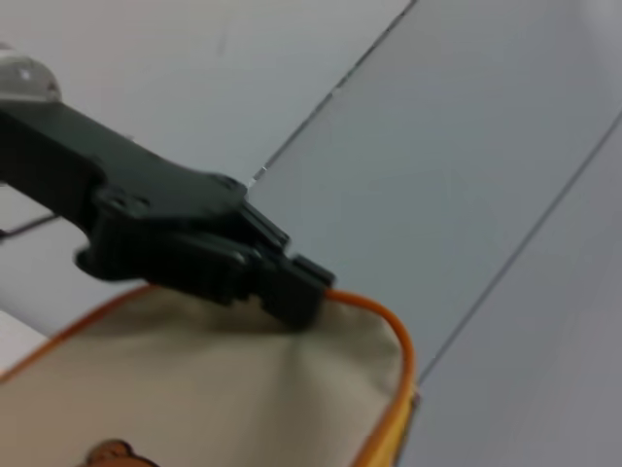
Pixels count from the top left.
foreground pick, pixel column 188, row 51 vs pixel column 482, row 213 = Pixel column 482, row 213.
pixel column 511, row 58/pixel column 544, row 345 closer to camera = Pixel column 544, row 345.
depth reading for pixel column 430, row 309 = 0.62 m.
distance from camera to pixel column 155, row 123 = 0.76 m.
